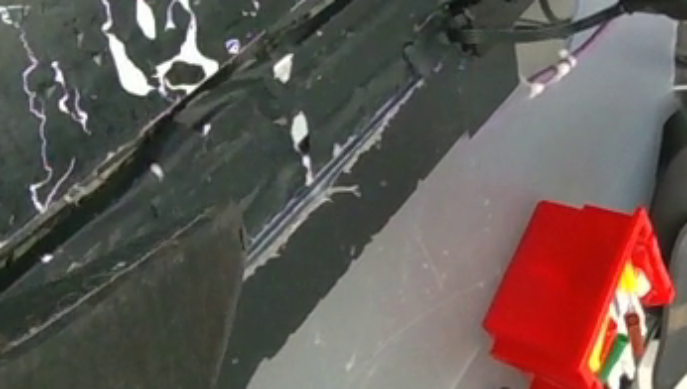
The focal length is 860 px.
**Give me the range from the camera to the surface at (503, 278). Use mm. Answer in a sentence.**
In this image, the depth of the surface at (503, 278) is roughly 583mm.

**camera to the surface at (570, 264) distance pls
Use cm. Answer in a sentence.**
From the viewpoint of this photo, the surface at (570, 264) is 56.6cm away.

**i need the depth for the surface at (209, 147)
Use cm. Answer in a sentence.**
The estimated depth of the surface at (209, 147) from the camera is 35.4cm.

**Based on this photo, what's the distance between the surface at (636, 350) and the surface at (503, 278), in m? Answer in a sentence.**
In the real scene, the surface at (636, 350) and the surface at (503, 278) are separated by 0.125m, point to point.

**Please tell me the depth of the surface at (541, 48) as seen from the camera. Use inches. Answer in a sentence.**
The range from the camera to the surface at (541, 48) is 21.7in.

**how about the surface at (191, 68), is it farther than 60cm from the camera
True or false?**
false

